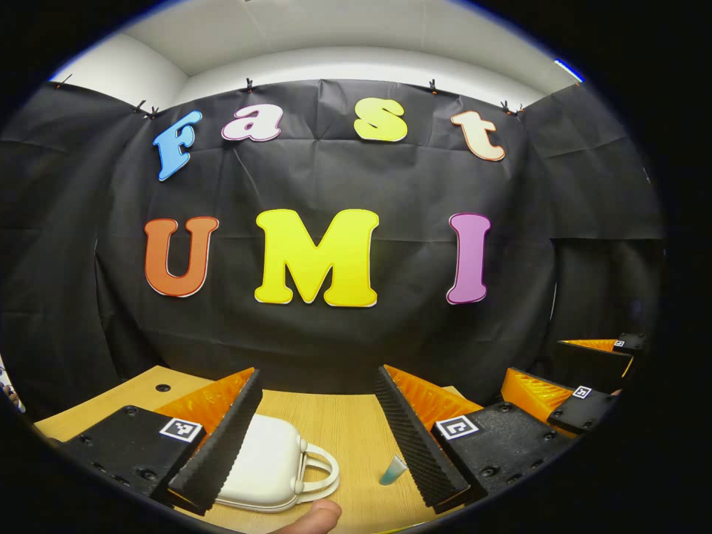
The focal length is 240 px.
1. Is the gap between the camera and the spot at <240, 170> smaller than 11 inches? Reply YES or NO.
NO
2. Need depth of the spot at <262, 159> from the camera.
24.7 inches
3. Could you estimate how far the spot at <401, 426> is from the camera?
3.4 inches
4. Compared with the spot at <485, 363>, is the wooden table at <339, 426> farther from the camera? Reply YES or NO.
NO
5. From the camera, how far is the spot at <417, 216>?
26.3 inches
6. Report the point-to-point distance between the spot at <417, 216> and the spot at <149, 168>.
39.7 inches
